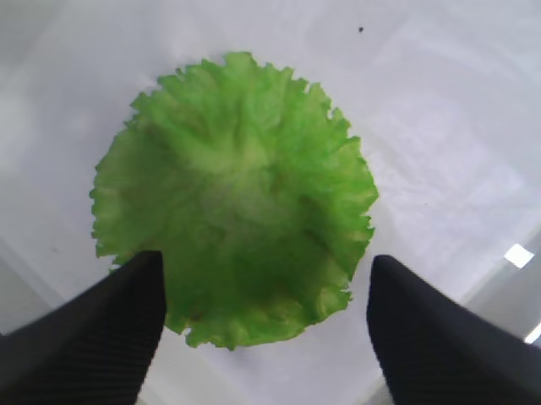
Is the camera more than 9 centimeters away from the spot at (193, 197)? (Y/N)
Y

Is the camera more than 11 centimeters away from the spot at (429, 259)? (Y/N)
Y

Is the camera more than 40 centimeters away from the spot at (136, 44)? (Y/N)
N

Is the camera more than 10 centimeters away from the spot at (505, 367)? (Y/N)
N

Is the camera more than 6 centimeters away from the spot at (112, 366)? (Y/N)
Y

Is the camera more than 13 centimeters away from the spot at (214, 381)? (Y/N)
Y

